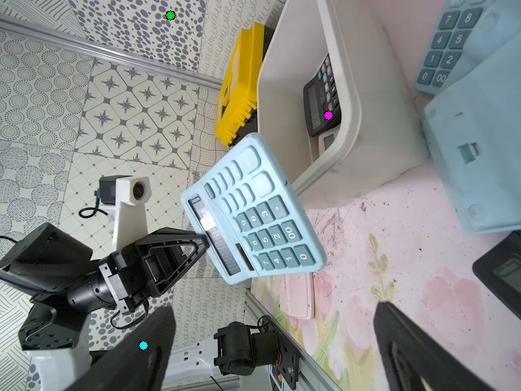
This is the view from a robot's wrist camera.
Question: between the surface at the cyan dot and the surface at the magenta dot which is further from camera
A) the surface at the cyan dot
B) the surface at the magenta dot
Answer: B

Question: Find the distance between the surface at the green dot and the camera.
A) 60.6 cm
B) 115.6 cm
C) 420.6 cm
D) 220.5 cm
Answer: A

